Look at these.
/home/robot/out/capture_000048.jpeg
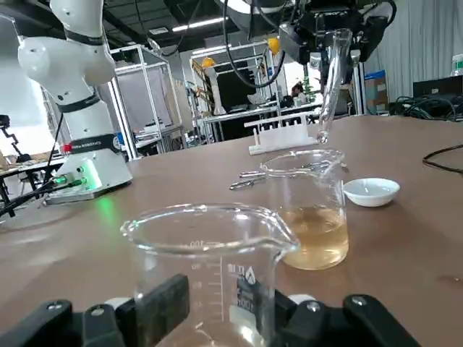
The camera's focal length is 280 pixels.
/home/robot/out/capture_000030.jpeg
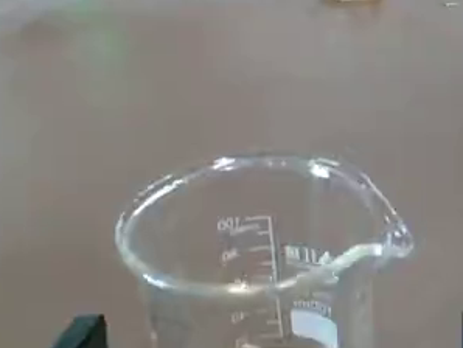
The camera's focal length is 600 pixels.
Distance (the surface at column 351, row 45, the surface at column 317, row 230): 342 mm
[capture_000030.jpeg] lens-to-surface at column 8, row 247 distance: 271 mm
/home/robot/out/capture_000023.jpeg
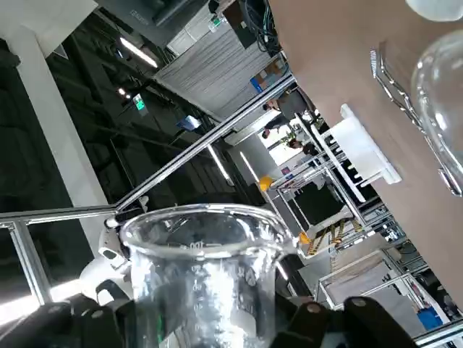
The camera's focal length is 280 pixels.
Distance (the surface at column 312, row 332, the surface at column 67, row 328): 81 mm
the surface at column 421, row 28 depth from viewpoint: 245 mm
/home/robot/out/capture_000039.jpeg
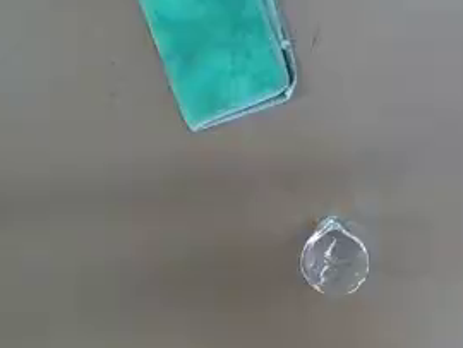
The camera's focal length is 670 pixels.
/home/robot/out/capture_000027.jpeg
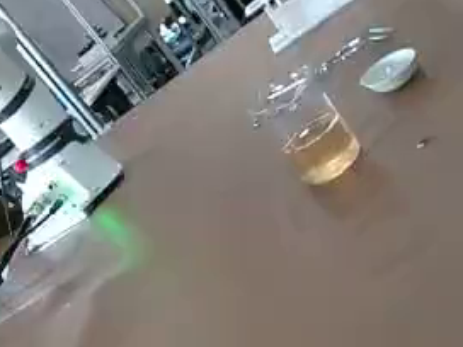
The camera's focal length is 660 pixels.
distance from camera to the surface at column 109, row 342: 682 mm
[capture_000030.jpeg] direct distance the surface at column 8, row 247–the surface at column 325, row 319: 152 mm
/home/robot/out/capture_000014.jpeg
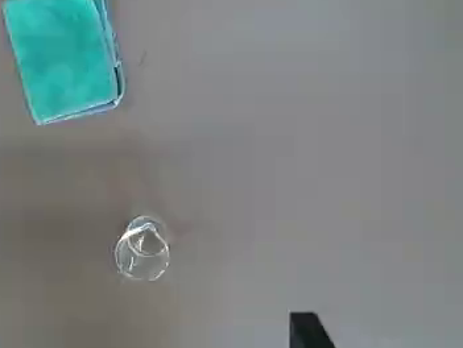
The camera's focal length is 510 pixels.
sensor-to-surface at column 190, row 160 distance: 611 mm
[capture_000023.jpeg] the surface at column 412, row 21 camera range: 251 mm
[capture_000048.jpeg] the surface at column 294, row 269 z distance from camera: 263 mm
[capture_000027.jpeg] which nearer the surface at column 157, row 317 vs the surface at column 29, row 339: the surface at column 157, row 317
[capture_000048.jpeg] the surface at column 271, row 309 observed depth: 106 mm
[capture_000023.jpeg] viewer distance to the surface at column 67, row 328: 93 mm
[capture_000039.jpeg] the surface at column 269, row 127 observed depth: 633 mm
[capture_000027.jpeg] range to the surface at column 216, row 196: 831 mm
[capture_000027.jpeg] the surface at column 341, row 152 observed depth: 646 mm
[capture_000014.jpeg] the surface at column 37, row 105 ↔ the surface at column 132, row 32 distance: 139 mm
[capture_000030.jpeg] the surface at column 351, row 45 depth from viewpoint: 478 mm
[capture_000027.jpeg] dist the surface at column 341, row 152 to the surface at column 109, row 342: 306 mm
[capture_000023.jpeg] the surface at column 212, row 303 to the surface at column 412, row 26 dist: 297 mm
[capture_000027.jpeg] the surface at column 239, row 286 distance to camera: 603 mm
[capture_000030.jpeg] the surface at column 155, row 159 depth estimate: 330 mm
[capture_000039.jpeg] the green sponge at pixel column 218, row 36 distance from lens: 611 mm
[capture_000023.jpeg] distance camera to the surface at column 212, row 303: 92 mm
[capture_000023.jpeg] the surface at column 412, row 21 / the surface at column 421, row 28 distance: 12 mm
